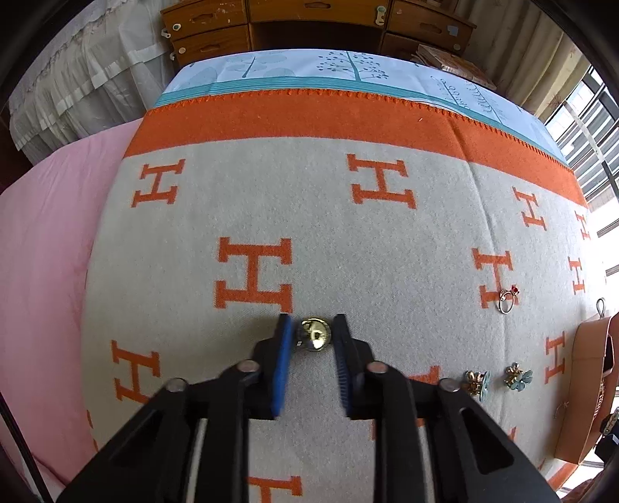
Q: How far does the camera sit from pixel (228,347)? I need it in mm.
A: It's 123 mm away.
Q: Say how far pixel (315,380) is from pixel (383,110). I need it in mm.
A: 226 mm
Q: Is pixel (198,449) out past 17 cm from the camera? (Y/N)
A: N
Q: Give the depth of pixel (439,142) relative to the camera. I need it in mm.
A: Depth: 172 mm.
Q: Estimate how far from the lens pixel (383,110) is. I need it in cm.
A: 18.1 cm from the camera.
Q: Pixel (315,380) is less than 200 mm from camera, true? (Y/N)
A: Y
